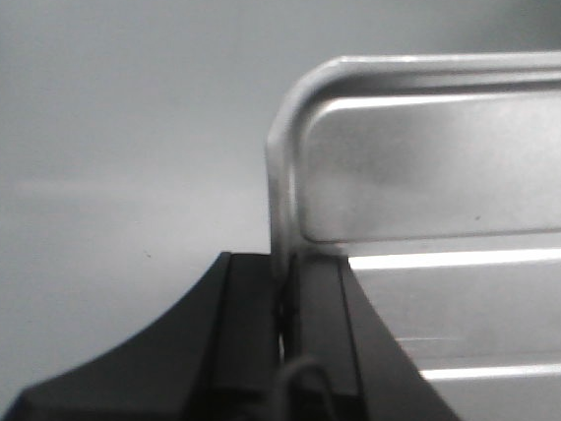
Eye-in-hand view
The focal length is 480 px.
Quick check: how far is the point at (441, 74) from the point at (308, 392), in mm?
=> approx. 81 mm
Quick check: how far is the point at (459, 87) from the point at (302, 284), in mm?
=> approx. 62 mm
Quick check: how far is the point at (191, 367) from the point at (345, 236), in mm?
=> approx. 68 mm
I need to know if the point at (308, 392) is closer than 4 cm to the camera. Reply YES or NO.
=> NO
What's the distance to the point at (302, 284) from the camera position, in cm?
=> approx. 10.3 cm
